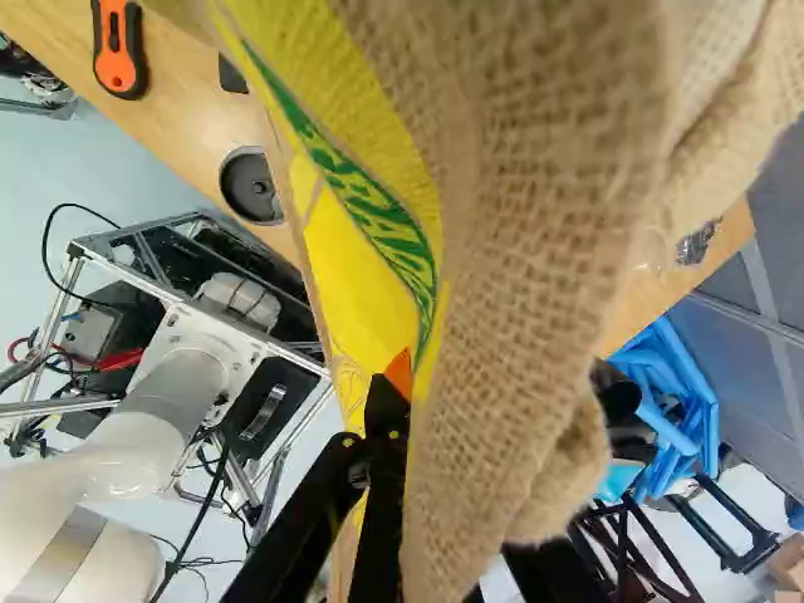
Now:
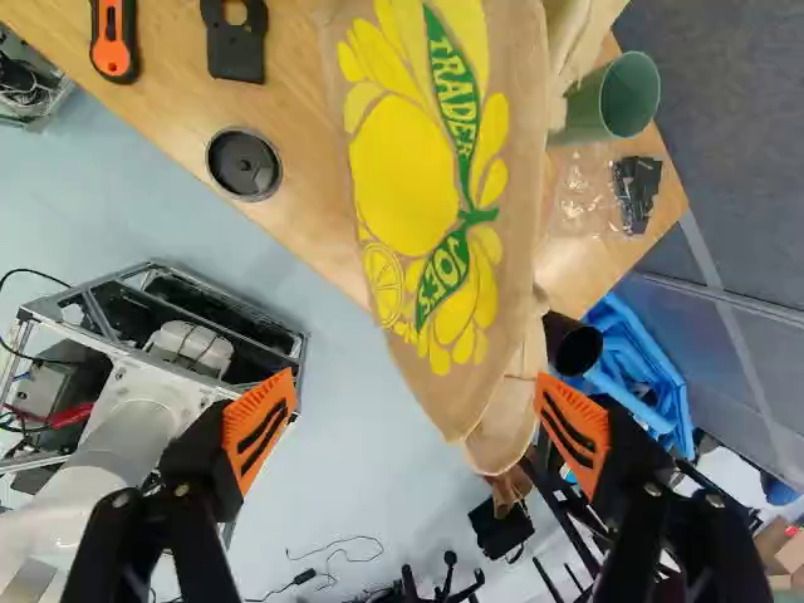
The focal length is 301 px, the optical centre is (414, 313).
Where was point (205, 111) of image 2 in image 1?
[219, 128]
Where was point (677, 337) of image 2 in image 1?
[717, 358]
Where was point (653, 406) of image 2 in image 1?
[680, 420]
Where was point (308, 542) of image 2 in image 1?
hidden
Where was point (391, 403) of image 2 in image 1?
hidden
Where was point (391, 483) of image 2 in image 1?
hidden
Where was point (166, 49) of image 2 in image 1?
[175, 60]
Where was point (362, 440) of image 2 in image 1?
hidden
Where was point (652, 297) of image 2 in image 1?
[695, 315]
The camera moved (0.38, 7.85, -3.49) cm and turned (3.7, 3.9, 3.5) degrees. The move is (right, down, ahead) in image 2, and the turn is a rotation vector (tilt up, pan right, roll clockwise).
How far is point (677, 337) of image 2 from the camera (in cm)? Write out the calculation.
In image 1: (717, 358)
Lens distortion: small
Without the rotation = (717, 358) rotated by (-3.7, -3.9, -3.5) degrees = (683, 358)
Shift in y = 358 - 337 = 21 px
Pixels from centre = 358 - 313 = 45 px
Depth = (focal length × move down - pixels from centre × move ahead) / shift = (301 × 7.85 - 45 × (-3.49)) / 21 = (2362.85 - (-157.05)) / 21 = 2519.9 / 21 = 120.0 cm
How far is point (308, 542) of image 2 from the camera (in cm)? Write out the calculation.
In image 1: hidden, so can't triangulate
Depth by eye ≈ 159.8 cm
